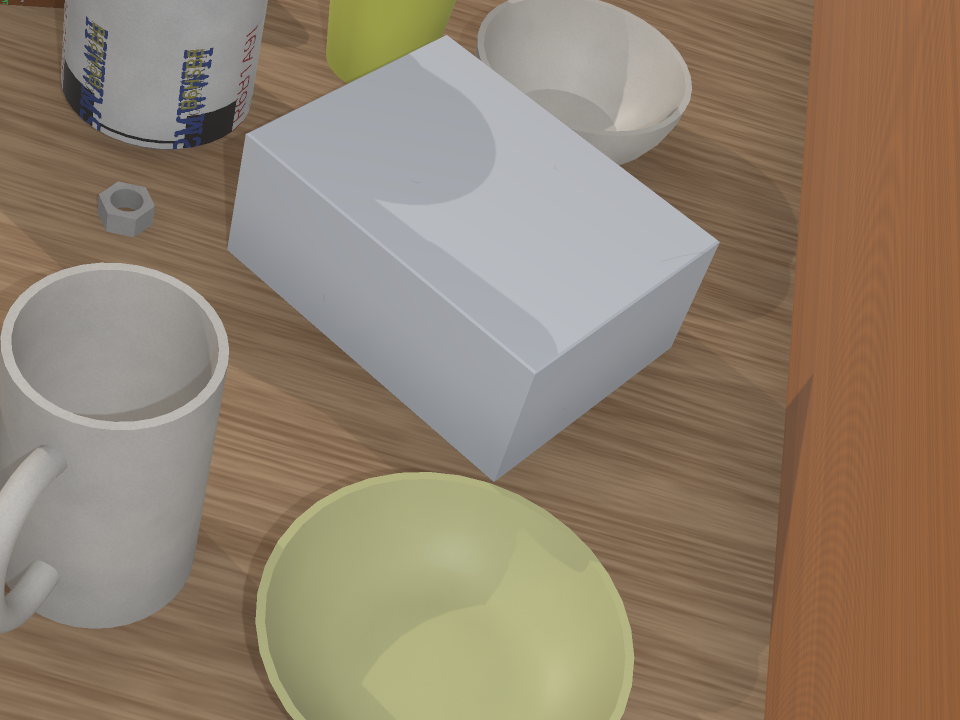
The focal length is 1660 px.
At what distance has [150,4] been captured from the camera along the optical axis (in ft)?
2.074

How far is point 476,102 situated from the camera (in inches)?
26.02

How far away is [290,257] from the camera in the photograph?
2.086 feet

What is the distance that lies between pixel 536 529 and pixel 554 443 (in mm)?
68

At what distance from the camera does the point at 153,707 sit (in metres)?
0.524

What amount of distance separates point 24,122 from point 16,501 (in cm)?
27.3

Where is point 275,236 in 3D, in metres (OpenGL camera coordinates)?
(-0.079, 0.047, -0.636)

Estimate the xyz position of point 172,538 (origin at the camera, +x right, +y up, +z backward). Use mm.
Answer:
(-96, -56, -519)

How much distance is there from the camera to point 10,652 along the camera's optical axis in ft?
1.722

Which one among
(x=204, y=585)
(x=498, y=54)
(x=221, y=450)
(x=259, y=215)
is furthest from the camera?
(x=498, y=54)

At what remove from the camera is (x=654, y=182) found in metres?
0.753

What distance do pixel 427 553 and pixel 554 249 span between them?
0.124 metres

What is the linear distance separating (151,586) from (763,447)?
255 mm

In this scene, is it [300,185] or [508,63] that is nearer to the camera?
[300,185]

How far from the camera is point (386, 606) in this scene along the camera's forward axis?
564 millimetres

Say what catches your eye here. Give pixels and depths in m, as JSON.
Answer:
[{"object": "mug", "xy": [101, 473], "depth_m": 0.477}, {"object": "box", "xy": [466, 249], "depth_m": 0.603}]

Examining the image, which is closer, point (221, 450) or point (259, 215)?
point (221, 450)

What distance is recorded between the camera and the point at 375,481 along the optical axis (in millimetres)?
565
